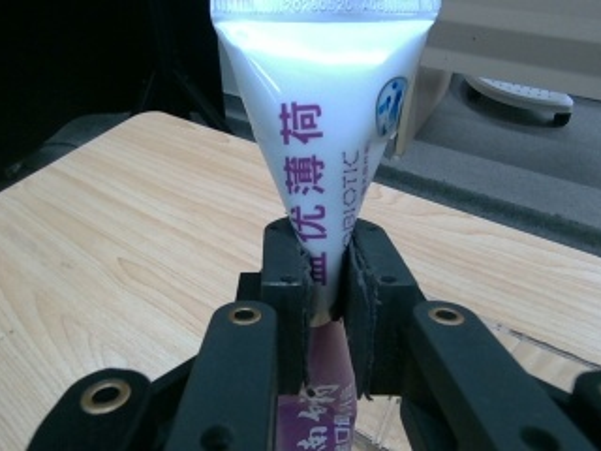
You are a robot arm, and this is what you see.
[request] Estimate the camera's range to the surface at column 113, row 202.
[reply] 348mm
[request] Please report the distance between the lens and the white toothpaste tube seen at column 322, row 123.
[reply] 77mm
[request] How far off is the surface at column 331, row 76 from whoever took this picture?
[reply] 73mm
